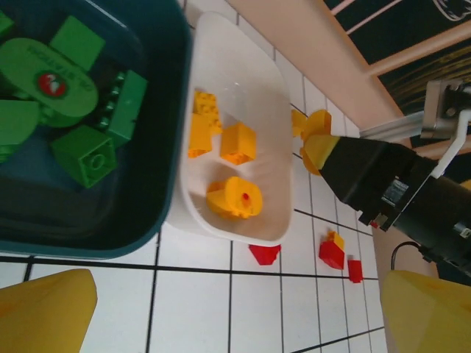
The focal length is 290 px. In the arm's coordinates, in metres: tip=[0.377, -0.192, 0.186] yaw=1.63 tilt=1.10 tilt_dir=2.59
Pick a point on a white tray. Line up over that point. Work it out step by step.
White tray: pixel (243, 59)
Spot straight below the gripper: (51, 284)
Error right in the image ≈ 0.153 m
Error up in the image ≈ 0.271 m
Image right, in the arm's axes = (cos(yaw), sin(yaw)) = (cos(1.63), sin(1.63)) = (-0.059, 0.998)
Image up, in the arm's axes = (-sin(yaw), cos(yaw)) = (-0.998, -0.059)
Move = error right · image right + error up · image up = 0.153 · (-0.059, 0.998) + 0.271 · (-0.998, -0.059) = (-0.279, 0.137) m
New position = tip + move = (0.377, -0.192) + (-0.279, 0.137) = (0.098, -0.055) m
Distance to move = √((-0.279)² + 0.137²) = 0.311 m
Lined up before moving (within 0.02 m)? 0.311 ≥ 0.02, so no
